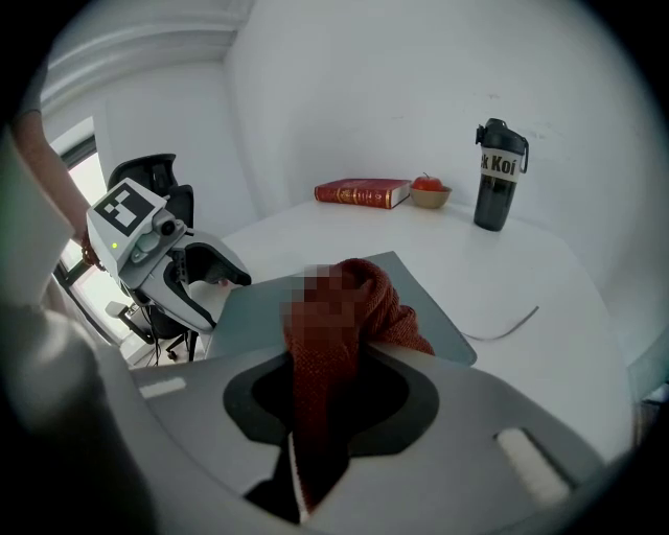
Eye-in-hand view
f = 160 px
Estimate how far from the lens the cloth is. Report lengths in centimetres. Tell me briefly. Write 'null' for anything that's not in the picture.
Depth: 10.1 centimetres.
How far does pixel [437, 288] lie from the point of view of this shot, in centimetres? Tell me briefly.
Depth: 16.0 centimetres.
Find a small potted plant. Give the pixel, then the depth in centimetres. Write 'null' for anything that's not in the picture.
null
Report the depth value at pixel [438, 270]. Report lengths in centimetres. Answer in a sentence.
It's 18.5 centimetres away.
